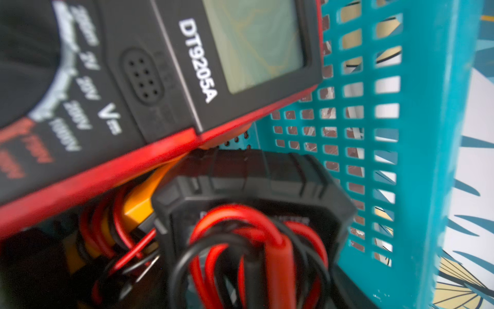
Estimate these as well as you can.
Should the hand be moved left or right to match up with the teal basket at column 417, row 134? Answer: right
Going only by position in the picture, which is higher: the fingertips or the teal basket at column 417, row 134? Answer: the teal basket at column 417, row 134
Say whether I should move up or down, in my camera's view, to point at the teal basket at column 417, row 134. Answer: up
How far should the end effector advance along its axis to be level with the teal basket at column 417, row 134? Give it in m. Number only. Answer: 0.007
